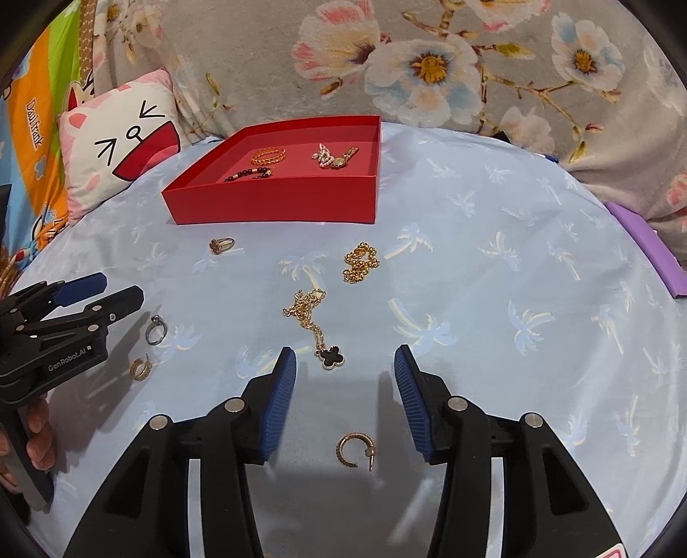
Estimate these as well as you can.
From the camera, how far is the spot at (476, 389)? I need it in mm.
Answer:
128 millimetres
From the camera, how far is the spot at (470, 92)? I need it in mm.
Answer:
347 millimetres
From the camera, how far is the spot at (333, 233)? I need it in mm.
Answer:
235 millimetres
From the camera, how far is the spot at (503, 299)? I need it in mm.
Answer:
172 millimetres
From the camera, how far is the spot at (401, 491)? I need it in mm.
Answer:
94 millimetres
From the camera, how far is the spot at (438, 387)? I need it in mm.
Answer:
87 millimetres
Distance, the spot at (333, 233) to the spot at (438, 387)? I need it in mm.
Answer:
176 millimetres
